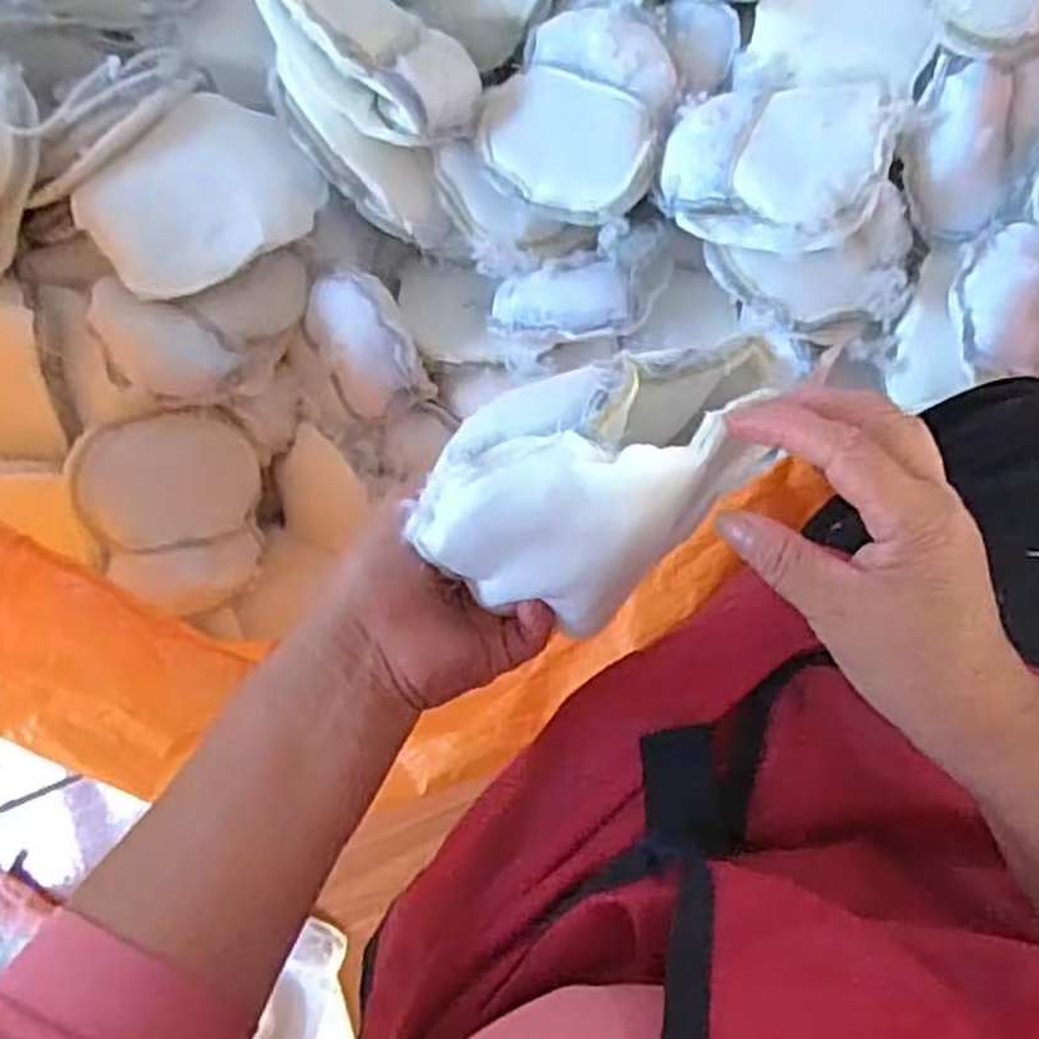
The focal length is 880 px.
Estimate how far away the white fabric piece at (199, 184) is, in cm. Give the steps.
Edge pixels: (115, 271), (289, 132)
Real span ≈ 17.2 cm
Apparent span = √((289 - 115)² + (271 - 132)²) = 223 px
Depth = focal length × real span / apparent span = 880 × 17.2 / 223 = 67.9 cm
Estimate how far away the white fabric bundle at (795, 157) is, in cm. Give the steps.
Edge pixels: (660, 167), (890, 167)
Real span ≈ 17.3 cm
Apparent span = 890 - 660 = 230 px
Depth = focal length × real span / apparent span = 880 × 17.3 / 230 = 66.2 cm
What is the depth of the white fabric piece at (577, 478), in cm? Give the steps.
Edge pixels: (483, 608), (755, 338)
Real span ≈ 15.3 cm
Apparent span = √((755 - 483)² + (608 - 338)²) = 383 px
Depth = focal length × real span / apparent span = 880 × 15.3 / 383 = 35.2 cm
